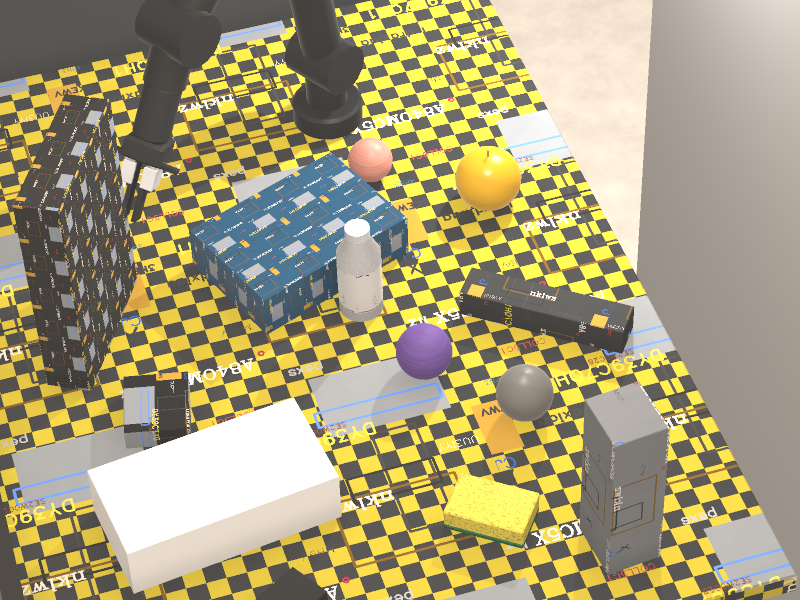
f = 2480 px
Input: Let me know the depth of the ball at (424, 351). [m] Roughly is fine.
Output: 2.9 m
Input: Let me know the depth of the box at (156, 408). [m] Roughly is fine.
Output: 2.9 m
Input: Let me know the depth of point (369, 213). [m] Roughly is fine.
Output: 3.0 m
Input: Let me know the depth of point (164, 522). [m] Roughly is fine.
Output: 2.7 m
